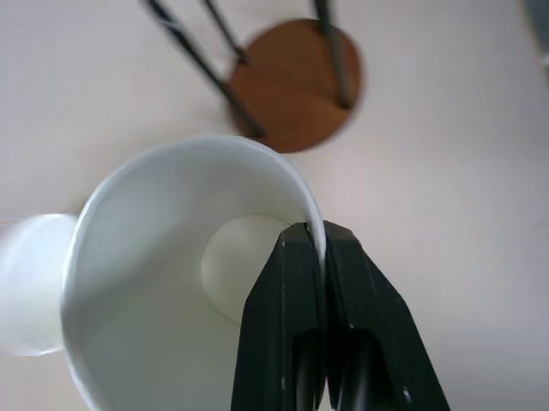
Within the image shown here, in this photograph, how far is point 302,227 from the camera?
0.08m

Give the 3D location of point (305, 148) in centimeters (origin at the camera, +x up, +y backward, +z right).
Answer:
(4.3, -24.7, 2.3)

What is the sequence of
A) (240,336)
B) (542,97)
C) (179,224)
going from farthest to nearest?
(542,97) > (179,224) > (240,336)

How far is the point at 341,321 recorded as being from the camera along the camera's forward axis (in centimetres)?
6.0

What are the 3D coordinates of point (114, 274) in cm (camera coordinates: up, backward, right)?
(-2.0, -10.1, -4.8)

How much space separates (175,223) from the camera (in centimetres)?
12.2

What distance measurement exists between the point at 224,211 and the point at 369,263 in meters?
0.08

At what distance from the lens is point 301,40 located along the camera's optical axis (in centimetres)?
25.8

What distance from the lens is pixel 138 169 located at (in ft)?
0.30

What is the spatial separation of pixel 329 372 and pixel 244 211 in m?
0.08

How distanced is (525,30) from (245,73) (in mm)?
197

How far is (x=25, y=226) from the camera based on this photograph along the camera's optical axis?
0.20m

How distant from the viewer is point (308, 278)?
0.218 ft

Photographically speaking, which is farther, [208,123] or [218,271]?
[208,123]

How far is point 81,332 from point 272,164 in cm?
6.5

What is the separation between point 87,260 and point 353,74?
0.22 m

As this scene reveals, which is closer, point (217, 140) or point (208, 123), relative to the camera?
point (217, 140)

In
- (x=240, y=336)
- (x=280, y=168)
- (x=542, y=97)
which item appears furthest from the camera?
(x=542, y=97)

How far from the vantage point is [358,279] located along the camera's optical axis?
66 millimetres

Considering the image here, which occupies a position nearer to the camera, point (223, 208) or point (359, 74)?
point (223, 208)

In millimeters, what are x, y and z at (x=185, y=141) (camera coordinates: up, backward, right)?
(17, -88, -23)

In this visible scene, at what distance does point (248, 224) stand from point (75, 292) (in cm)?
7.1

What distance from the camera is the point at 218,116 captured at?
269mm
